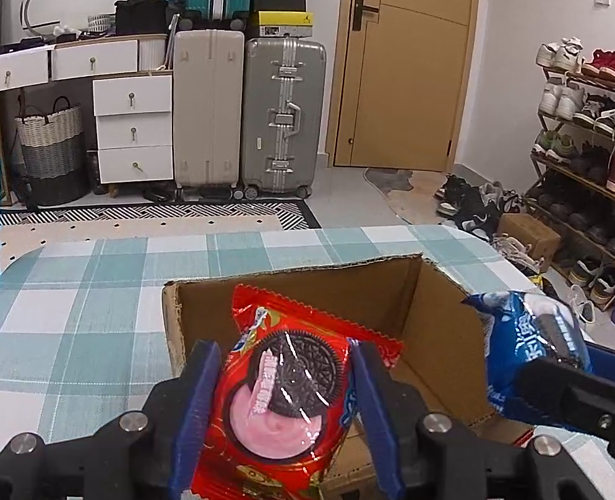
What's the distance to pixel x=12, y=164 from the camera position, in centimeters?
Around 160.2cm
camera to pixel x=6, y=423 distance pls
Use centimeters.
Around 21.7cm
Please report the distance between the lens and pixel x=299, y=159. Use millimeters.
Around 1790mm
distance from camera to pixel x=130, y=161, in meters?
Around 1.629m
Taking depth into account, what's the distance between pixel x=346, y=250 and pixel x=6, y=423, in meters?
Around 0.458m
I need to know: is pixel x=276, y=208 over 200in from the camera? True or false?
False
